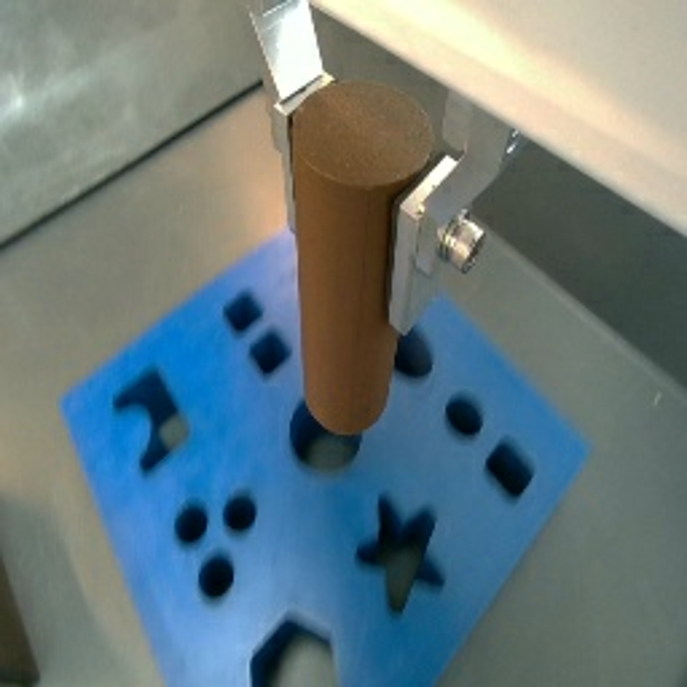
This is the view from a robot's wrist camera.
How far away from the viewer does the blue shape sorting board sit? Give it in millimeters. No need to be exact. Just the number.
248

